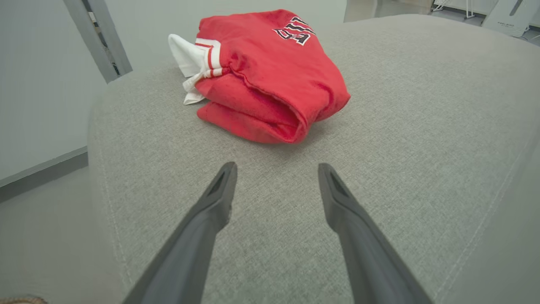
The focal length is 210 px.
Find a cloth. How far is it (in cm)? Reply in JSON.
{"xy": [259, 68], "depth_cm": 17.4}
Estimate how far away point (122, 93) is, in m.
0.295
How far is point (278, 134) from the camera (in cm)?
15.8
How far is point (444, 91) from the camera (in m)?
0.252
